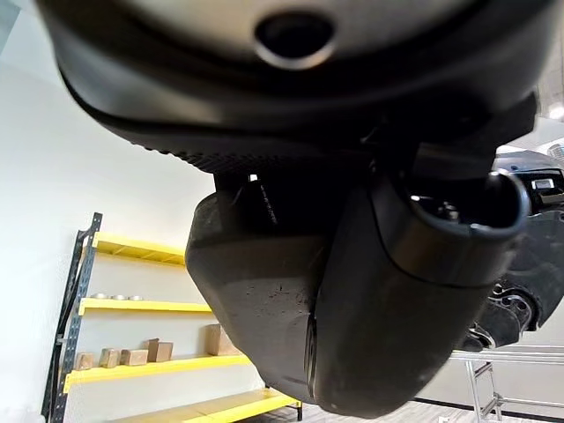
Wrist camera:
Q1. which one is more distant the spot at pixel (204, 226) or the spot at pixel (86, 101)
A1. spot at pixel (204, 226)

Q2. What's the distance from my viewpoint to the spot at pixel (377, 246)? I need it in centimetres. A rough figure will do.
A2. 7

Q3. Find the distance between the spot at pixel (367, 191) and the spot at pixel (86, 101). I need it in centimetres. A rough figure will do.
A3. 7

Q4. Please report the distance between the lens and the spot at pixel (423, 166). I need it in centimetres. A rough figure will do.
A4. 6

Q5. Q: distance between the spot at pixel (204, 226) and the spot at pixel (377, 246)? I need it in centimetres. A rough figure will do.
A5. 6

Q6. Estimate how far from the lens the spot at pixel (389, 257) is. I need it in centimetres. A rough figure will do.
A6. 6

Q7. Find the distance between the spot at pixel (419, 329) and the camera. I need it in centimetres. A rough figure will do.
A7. 7

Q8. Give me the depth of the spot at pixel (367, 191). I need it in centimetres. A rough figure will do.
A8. 7

